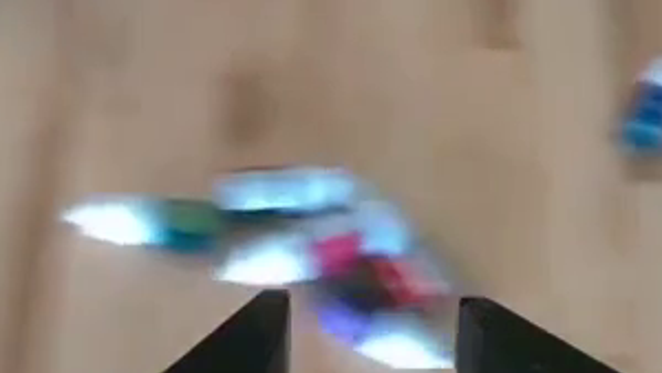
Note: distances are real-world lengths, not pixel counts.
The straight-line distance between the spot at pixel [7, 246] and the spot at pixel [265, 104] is 111 millimetres.
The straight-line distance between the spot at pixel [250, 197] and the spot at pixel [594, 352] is 142 millimetres.
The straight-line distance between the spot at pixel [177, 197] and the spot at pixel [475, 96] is 130 millimetres.
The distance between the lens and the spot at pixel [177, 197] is 272 millimetres.
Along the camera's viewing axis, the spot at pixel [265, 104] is 290 millimetres out.
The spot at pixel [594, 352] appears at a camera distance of 270 millimetres.
